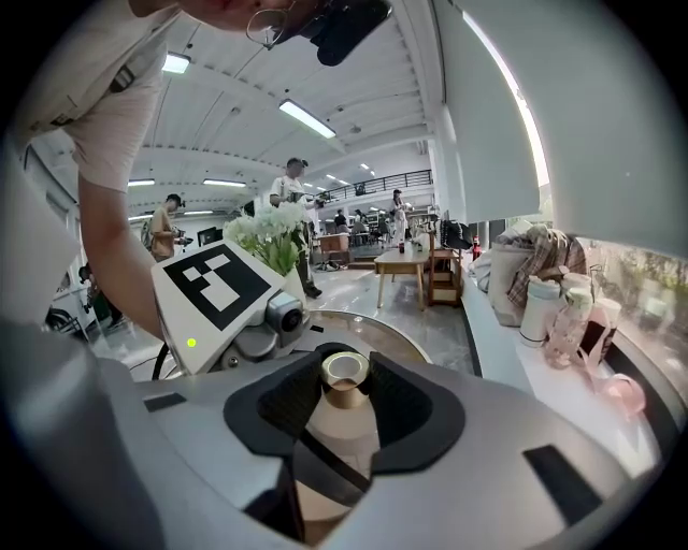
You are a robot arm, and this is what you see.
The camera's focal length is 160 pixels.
- camera range to pixel (x=472, y=289) (feet): 2.8
- camera-to-pixel (x=337, y=261) distance (feet): 13.3
- pixel (x=463, y=326) depth from viewpoint (feet): 3.4
- pixel (x=329, y=276) range from camera (feet): 9.9
